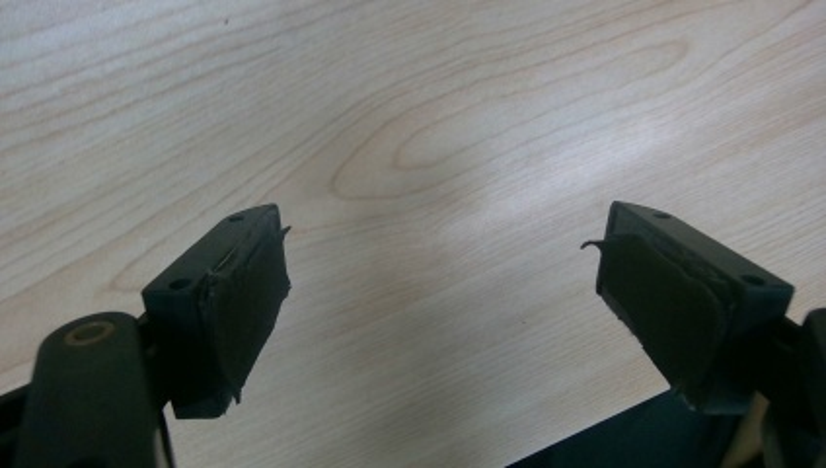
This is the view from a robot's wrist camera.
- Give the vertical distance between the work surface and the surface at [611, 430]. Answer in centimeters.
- It's 0.0 cm up.
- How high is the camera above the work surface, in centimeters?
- It's 13.5 cm up.
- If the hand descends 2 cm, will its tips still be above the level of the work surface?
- yes
